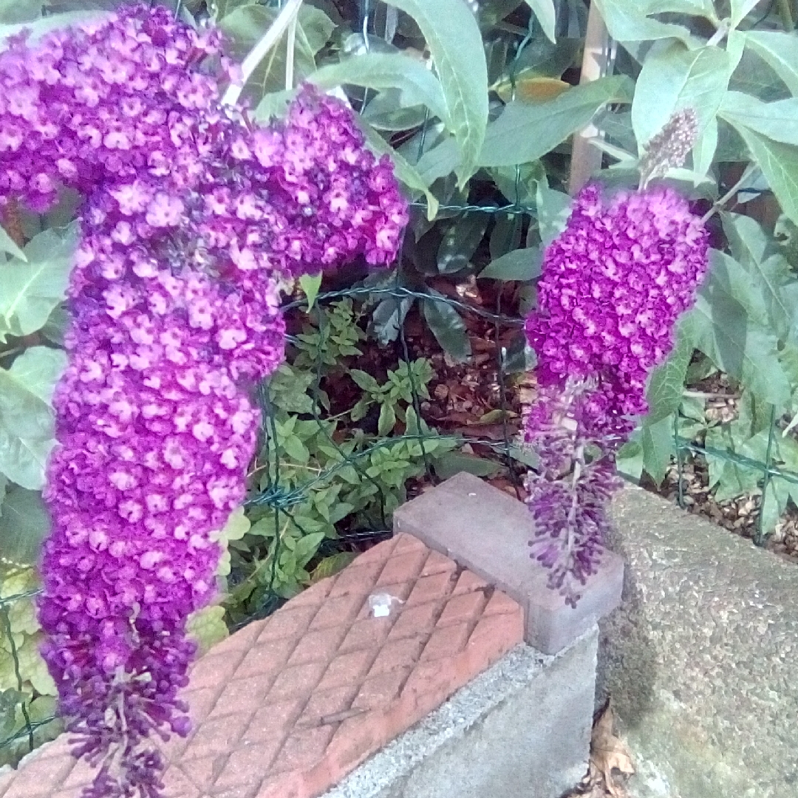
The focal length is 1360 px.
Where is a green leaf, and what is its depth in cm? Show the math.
Position in the image: (530, 128)
Endpoints: (420, 174), (632, 85)
Size in the image = sqrt((632 - 420)^2 + (174 - 85)^2) = 230 px
Physical size: about 12.0 cm
Distance from the camera = focal length * physical size / size in the image = 1360 * 12.0 / 230 = 71.0 cm
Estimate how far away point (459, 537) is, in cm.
91.0
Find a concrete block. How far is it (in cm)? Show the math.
Position in the image: (507, 556)
Endpoints: (422, 494), (596, 620)
Size in the image = sqrt((596 - 422)^2 + (620 - 494)^2) = 215 px
Physical size: about 14.3 cm
Distance from the camera = focal length * physical size / size in the image = 1360 * 14.3 / 215 = 90.5 cm
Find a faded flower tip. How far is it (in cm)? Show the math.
Position in the image: (669, 146)
Endpoints: (640, 187), (694, 111)
Size in the image = sqrt((694 - 640)^2 + (187 - 111)^2) = 93 px
Physical size: about 3.8 cm
Distance from the camera = focal length * physical size / size in the image = 1360 * 3.8 / 93 = 55.6 cm
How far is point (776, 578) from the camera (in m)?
0.861
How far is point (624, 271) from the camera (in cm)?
55.6
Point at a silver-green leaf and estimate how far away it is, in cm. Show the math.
Position in the image: (387, 78)
Endpoints: (321, 67), (442, 92)
Size in the image = sqrt((442 - 321)^2 + (92 - 67)^2) = 124 px
Physical size: about 5.5 cm
Distance from the camera = focal length * physical size / size in the image = 1360 * 5.5 / 124 = 60.3 cm
